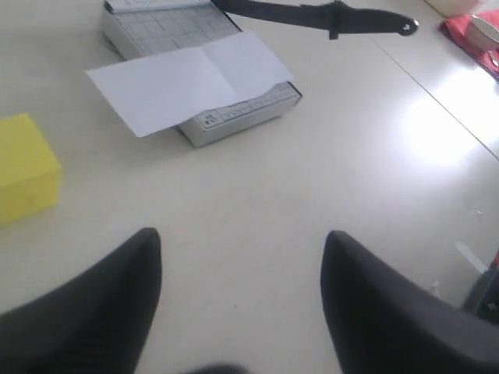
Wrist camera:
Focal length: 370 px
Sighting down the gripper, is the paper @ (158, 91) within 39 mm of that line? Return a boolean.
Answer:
false
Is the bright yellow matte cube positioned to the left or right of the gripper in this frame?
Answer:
left
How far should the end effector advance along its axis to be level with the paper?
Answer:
roughly 319 mm
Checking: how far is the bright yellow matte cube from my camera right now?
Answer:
roughly 282 mm
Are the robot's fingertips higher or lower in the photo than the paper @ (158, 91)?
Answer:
lower
